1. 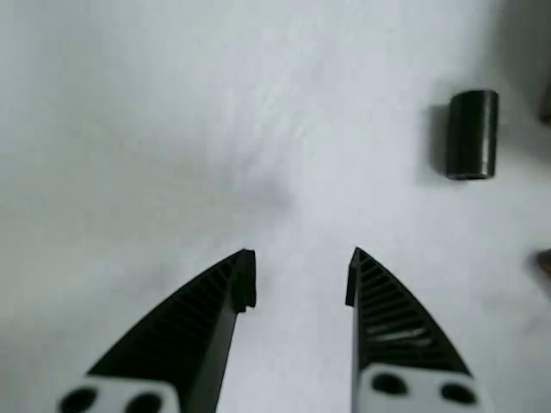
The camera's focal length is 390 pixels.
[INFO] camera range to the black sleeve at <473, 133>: 16 cm
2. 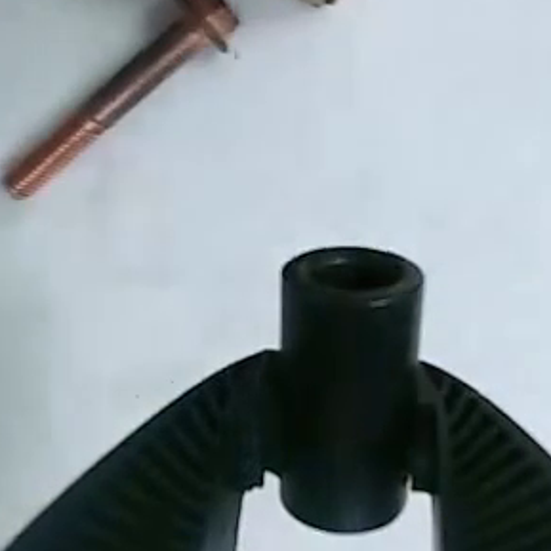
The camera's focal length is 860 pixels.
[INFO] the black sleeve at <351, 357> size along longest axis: 4 cm
